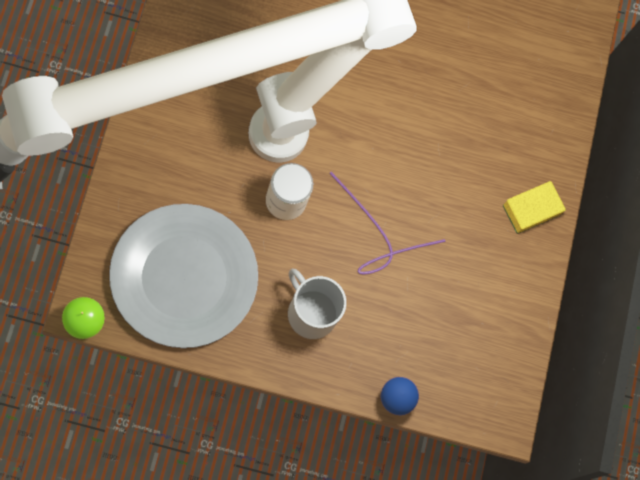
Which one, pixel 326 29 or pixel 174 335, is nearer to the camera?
pixel 326 29

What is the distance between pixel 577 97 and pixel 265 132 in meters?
0.617

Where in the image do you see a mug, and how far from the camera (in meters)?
[315,305], 2.360 meters

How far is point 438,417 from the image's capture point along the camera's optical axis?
2.339 metres

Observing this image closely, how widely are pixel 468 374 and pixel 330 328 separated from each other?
0.898ft

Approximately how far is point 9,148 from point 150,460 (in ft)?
3.811

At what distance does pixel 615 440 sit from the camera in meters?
2.219

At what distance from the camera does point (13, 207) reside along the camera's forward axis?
306.5 cm

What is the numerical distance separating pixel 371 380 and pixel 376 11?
0.696 metres

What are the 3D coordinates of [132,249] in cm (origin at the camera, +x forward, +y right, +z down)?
(233.5, -33.1, 1.7)

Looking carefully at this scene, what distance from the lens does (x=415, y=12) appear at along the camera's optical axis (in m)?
2.543

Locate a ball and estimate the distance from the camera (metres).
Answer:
[399,396], 2.273 metres

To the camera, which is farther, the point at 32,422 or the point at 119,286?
the point at 32,422

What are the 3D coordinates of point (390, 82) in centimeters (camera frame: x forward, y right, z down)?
(249.7, 13.3, -29.7)

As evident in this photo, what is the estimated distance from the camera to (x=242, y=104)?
2.447 metres

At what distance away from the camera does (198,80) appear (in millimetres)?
1950

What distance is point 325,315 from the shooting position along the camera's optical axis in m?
2.358

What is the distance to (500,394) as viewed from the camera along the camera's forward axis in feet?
7.759

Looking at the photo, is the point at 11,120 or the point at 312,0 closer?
the point at 11,120
